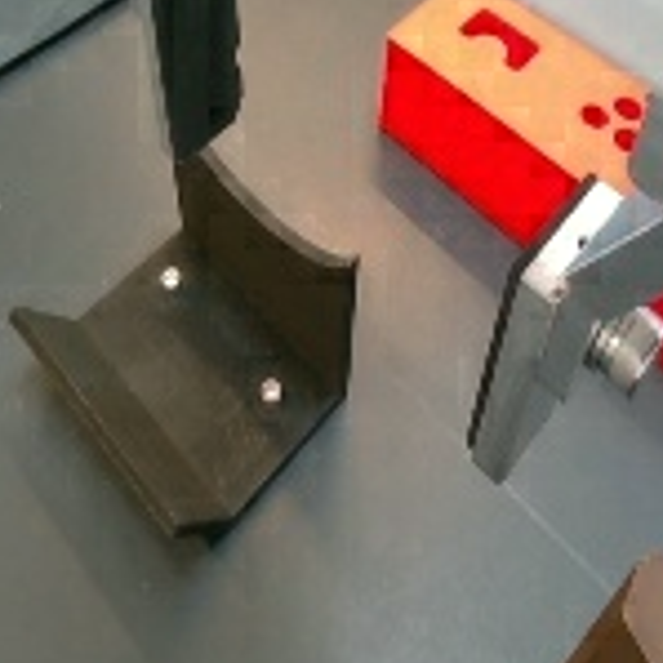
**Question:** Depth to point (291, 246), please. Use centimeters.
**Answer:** 30.6 cm

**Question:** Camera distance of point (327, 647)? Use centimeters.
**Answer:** 28.4 cm

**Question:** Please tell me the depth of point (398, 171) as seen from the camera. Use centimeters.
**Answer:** 42.0 cm

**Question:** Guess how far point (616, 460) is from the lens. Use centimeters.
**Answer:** 33.2 cm

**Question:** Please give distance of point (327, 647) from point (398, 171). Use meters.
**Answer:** 0.222 m

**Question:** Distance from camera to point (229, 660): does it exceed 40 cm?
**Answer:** No

